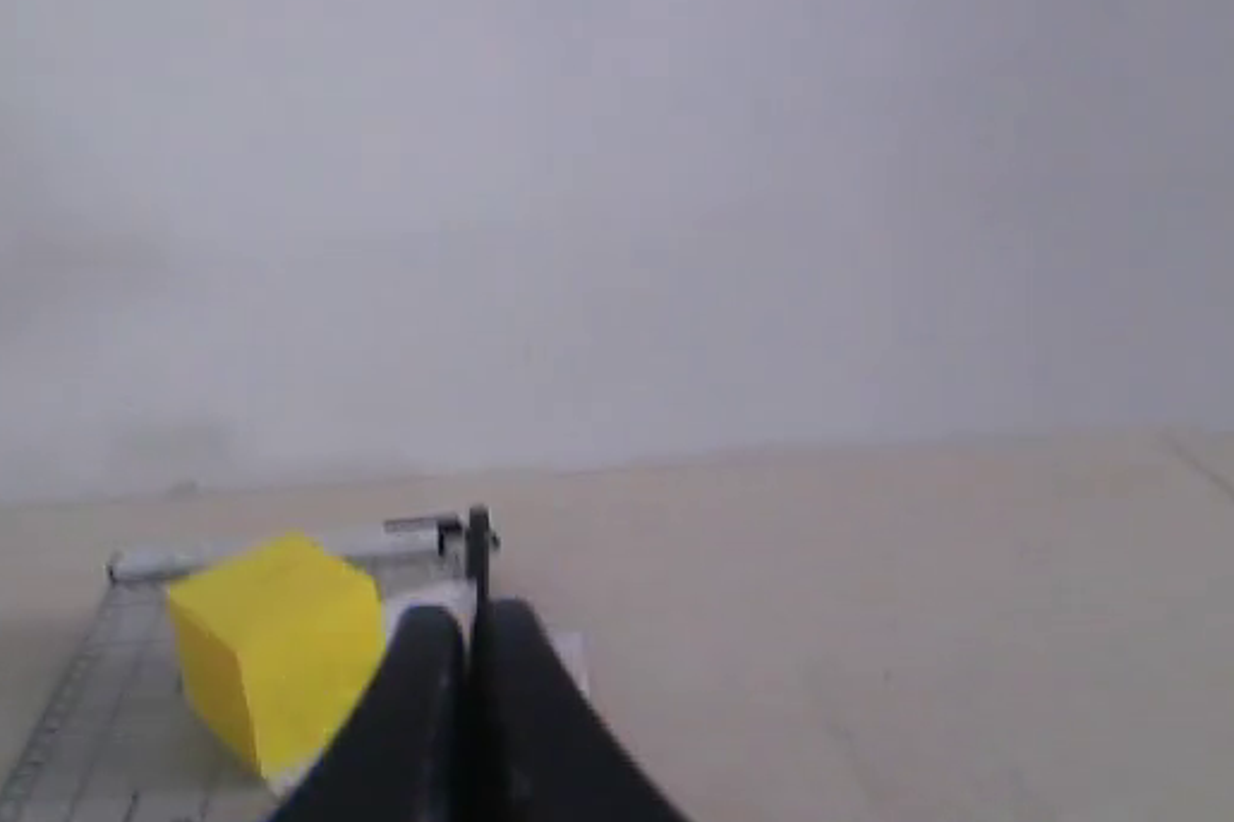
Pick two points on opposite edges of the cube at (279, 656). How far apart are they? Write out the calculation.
Actual span ≈ 8.5 cm
Edge pixels: (188, 697), (379, 613)
Span in the image = √((379 - 188)² + (697 - 613)²) = 209 px
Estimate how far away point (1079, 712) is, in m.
0.489
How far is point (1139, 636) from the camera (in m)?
0.531
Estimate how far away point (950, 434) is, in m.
0.718
